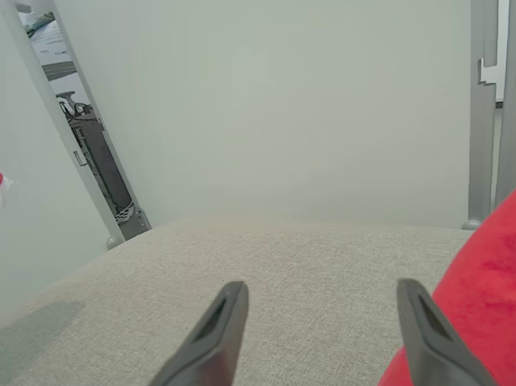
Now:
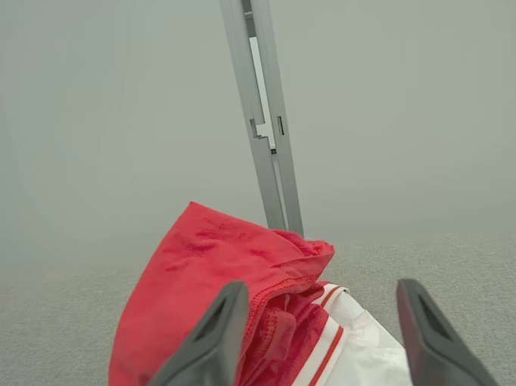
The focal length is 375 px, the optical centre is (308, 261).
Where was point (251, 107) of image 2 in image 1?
[483, 42]
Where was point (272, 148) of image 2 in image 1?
[499, 100]
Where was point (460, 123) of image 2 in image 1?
out of view
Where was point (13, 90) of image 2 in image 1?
[216, 28]
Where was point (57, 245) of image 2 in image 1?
[238, 194]
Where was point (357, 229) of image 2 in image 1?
out of view
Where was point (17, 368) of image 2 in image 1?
hidden
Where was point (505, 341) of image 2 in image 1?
out of view
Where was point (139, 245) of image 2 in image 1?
[315, 204]
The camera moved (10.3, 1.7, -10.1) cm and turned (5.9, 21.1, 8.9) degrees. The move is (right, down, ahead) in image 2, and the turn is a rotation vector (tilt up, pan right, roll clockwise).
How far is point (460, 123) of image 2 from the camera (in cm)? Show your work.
In image 1: out of view, so can't triangulate
Depth by eye ≈ 67.4 cm
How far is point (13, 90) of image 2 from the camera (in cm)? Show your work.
In image 1: (216, 28)
Lens distortion: too large to triangulate
Depth by eye ≈ 74.6 cm
